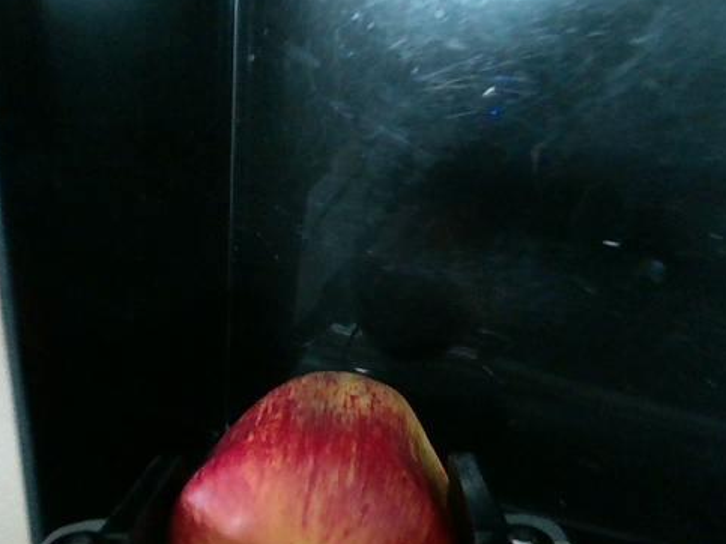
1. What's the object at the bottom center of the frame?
A red and yellow apple
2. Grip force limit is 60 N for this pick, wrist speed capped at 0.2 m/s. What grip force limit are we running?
The grip force limit is 60 N.
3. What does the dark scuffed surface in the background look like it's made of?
Glossy black plastic or glass
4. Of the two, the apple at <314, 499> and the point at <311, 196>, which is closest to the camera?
The apple at <314, 499>
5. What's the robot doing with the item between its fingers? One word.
Grasping
